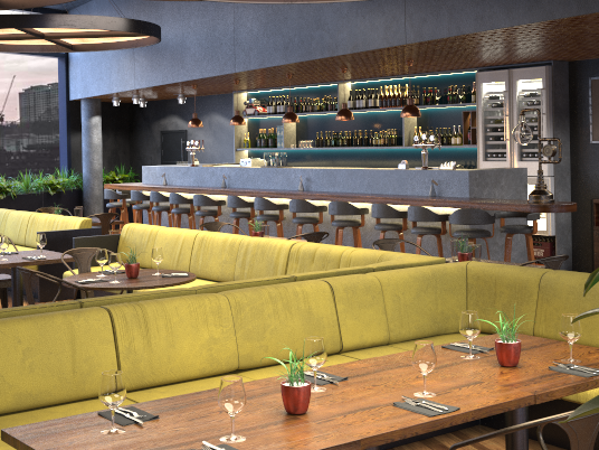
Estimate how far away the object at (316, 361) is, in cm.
397.6
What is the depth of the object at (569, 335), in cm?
438.2
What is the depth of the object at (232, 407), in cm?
333.2
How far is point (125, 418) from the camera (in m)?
3.611
